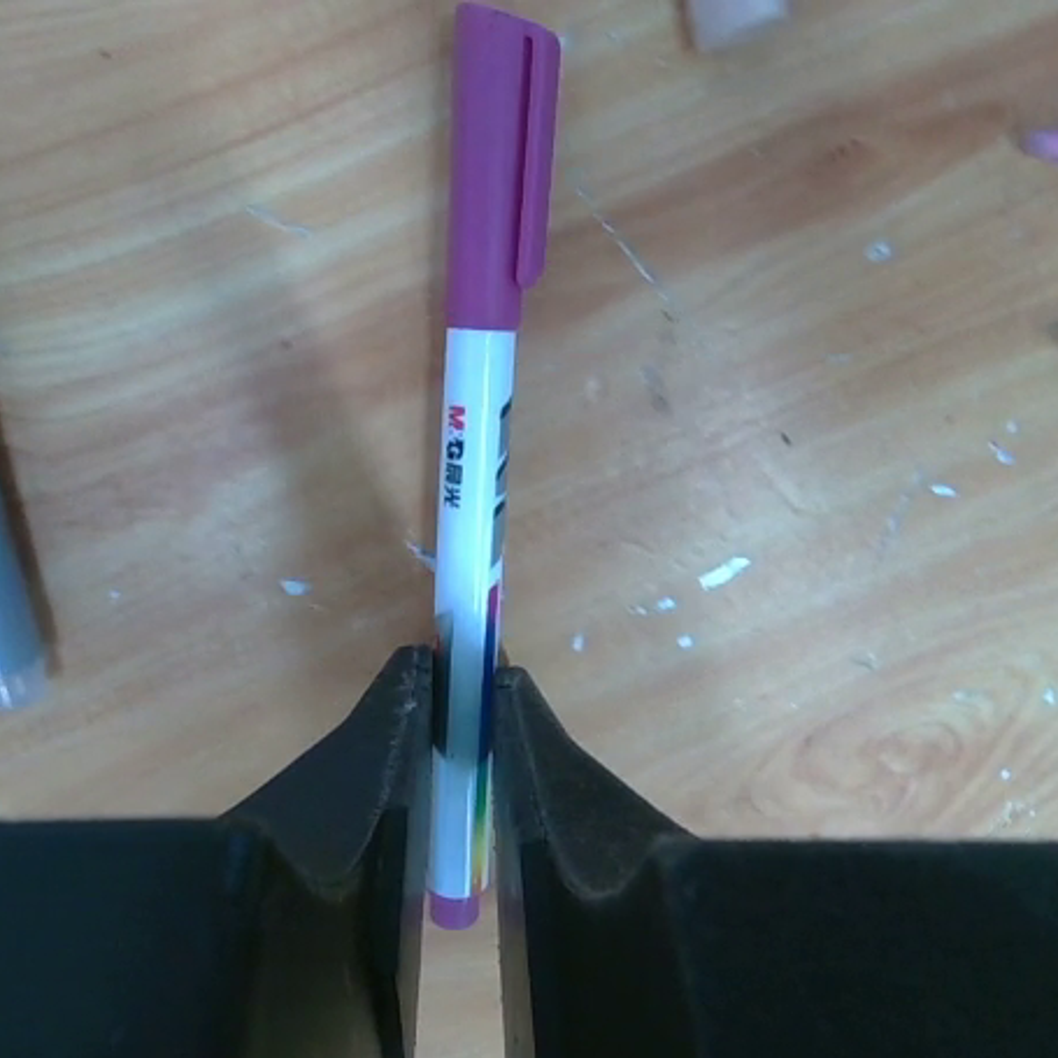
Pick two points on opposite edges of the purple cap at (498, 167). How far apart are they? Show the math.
Real span ≈ 1.4 cm
Edge pixels: (452, 166), (552, 170)
Span in pixels = √((552 − 452)² + (170 − 166)²) = 100 px
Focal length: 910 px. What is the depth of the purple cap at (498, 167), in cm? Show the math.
Depth = focal length × real span ÷ span in pixels = 910 × 1.4 ÷ 100 = 12.7 cm
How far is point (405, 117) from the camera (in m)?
0.127
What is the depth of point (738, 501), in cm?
14.7
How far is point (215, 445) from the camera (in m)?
0.139
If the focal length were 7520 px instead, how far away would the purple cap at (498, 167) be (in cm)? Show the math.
Depth = focal length × real span ÷ span in pixels = 7520 × 1.4 ÷ 100 = 105.3 cm
